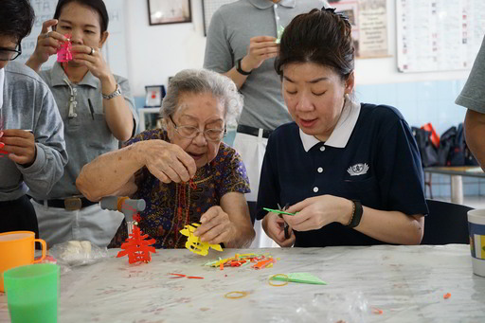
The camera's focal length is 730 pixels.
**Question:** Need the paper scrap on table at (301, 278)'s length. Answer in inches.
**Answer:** 4 inches

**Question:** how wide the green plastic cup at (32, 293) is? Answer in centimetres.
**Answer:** 9 centimetres

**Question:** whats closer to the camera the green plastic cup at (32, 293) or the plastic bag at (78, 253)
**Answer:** the green plastic cup

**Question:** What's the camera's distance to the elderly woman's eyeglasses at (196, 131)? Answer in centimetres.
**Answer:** 178 centimetres

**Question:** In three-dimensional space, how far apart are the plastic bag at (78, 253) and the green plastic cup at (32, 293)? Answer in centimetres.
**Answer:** 39 centimetres

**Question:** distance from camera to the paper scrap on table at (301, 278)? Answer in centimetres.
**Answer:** 141 centimetres

